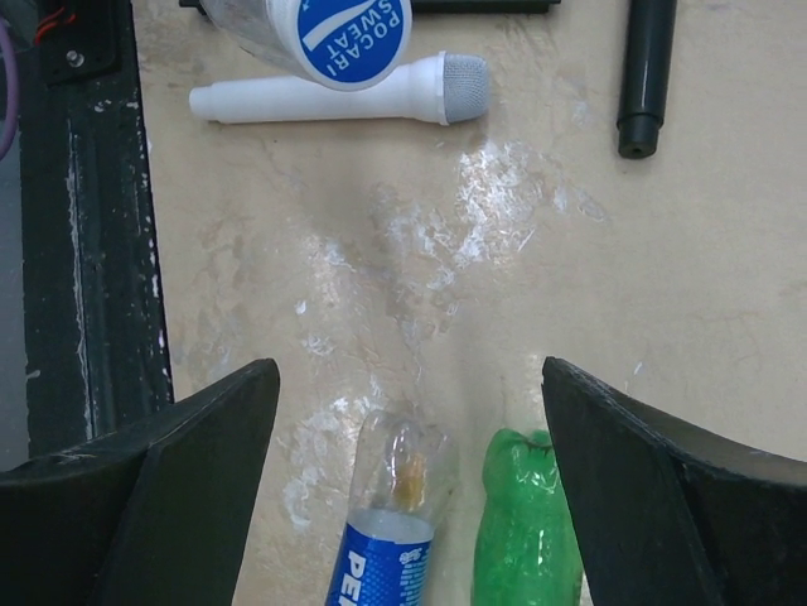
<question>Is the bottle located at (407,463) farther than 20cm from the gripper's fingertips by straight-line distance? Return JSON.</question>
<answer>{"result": false}</answer>
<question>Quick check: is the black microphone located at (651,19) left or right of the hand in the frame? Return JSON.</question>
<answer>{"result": "right"}</answer>
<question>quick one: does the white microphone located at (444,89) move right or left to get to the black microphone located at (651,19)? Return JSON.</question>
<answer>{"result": "right"}</answer>
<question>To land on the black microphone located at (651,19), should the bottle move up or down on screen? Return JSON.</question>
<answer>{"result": "up"}</answer>
